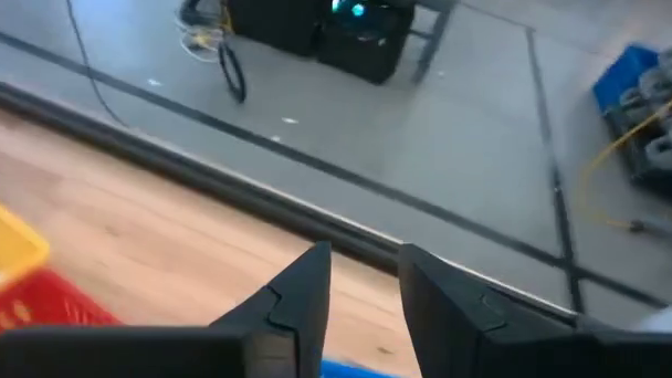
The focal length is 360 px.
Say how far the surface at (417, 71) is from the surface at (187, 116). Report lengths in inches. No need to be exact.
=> I get 63in.
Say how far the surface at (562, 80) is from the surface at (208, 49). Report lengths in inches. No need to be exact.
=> I get 119in.
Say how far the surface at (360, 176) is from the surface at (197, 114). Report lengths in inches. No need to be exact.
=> I get 33in.
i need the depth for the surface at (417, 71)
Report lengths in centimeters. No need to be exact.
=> I'd estimate 252cm.
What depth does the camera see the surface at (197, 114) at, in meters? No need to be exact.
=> The camera is 1.74m from the surface at (197, 114).
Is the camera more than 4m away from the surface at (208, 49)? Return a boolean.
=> False
